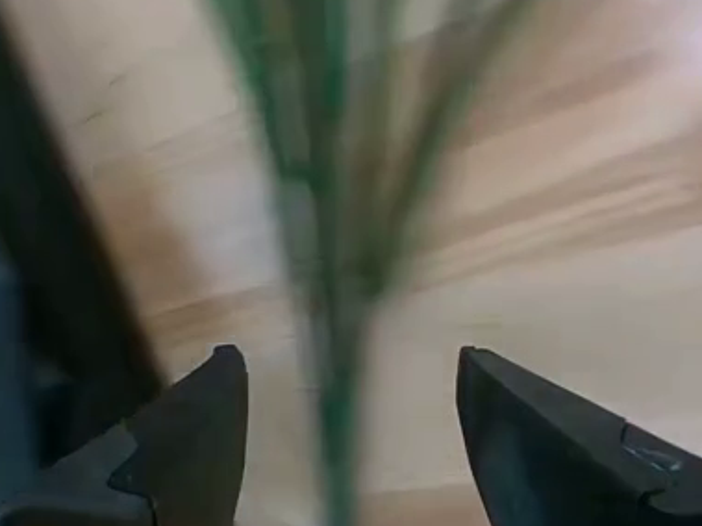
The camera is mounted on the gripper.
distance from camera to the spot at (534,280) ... 11 centimetres
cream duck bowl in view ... No
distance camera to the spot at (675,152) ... 10 centimetres
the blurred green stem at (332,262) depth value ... 12 centimetres
